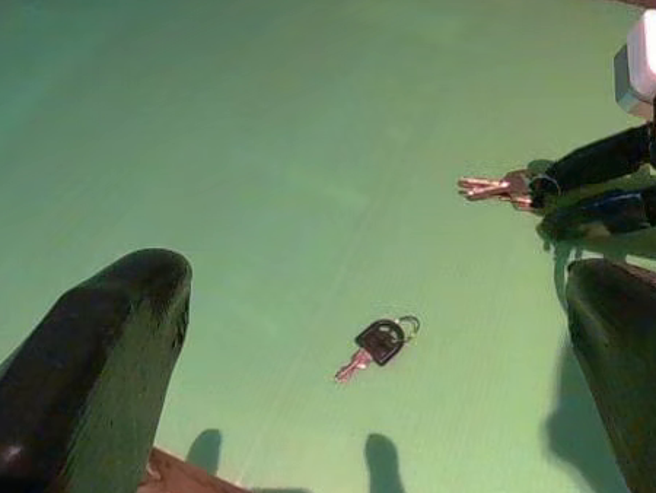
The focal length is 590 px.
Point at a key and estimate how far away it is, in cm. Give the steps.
Pixel: (384, 339)
Endpoints: (341, 381), (405, 317)
Span in pixels = sqrt((405 - 341)^2 + (381 - 317)^2) = 91 px
Real span: about 4.8 cm
Distance = focal length * real span / span in pixels = 590 * 4.8 / 91 = 31.1 cm
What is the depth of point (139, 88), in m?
0.433
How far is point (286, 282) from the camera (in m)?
0.324
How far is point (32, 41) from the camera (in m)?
0.476
